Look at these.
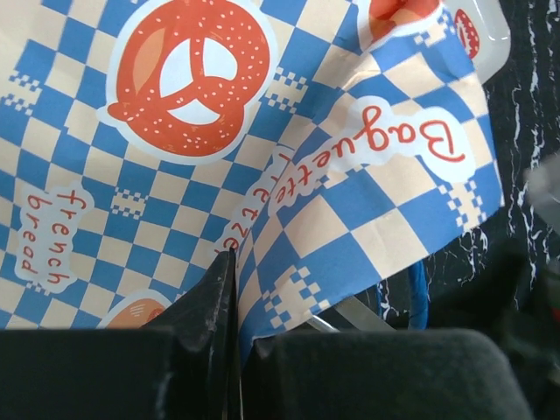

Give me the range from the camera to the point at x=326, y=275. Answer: about 0.086 m
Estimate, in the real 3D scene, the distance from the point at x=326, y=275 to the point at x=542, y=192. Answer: about 0.129 m
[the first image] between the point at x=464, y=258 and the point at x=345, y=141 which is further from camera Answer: the point at x=464, y=258
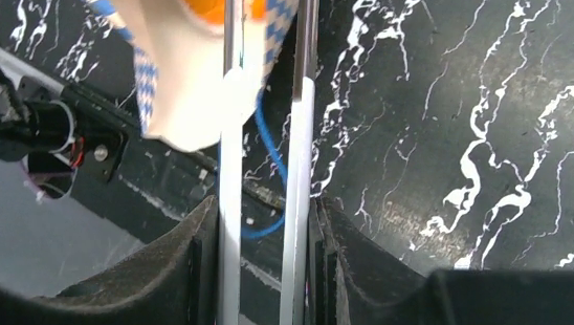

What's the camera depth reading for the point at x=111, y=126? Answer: about 0.557 m
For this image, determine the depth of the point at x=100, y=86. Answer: about 0.564 m
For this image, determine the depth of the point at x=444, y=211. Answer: about 0.404 m
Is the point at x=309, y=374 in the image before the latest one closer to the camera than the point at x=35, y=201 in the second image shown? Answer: yes
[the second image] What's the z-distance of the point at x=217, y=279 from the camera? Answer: about 0.117 m
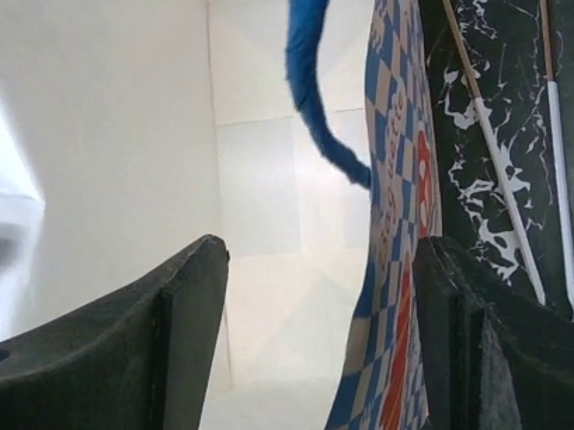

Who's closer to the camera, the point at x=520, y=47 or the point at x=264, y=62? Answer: the point at x=520, y=47
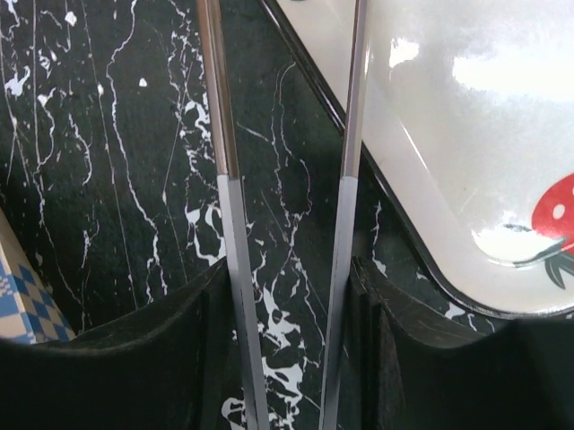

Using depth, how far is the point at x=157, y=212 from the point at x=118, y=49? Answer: about 0.087 m
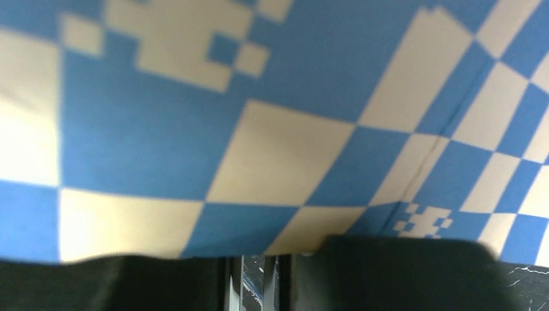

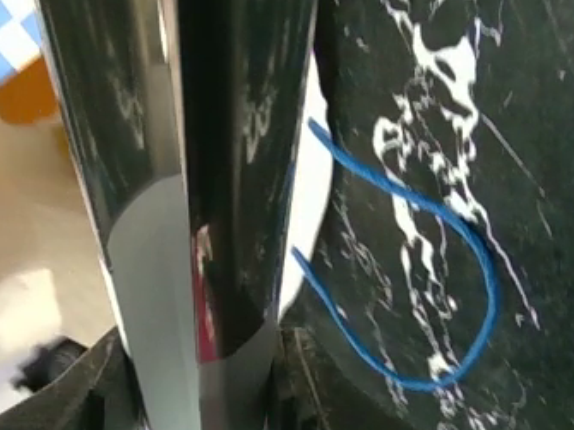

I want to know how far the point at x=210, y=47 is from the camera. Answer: about 0.073 m
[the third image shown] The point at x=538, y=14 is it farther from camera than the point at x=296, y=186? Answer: no
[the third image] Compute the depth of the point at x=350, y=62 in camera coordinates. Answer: about 0.392 m
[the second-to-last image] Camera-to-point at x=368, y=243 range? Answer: about 0.037 m
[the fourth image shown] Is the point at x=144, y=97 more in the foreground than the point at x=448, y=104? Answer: no
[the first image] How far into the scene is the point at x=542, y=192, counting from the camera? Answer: about 0.167 m
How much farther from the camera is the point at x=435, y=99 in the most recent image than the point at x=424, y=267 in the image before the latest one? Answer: 0.213 m
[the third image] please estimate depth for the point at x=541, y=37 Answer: about 0.358 m
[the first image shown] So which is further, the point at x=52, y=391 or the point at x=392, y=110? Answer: the point at x=392, y=110
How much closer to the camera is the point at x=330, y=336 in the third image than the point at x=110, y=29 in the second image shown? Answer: 0.146 m
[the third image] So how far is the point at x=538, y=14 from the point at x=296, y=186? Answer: about 0.193 m
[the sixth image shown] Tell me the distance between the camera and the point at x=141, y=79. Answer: about 0.076 m
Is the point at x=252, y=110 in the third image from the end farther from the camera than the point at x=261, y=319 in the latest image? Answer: yes
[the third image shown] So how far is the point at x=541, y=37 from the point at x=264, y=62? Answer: about 0.184 m
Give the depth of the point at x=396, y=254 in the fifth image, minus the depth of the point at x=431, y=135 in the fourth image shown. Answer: -0.134 m
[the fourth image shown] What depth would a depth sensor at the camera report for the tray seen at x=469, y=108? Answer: about 0.159 m
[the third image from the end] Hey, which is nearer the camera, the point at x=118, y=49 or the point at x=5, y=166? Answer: the point at x=118, y=49
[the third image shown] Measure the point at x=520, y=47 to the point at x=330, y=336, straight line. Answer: about 0.225 m
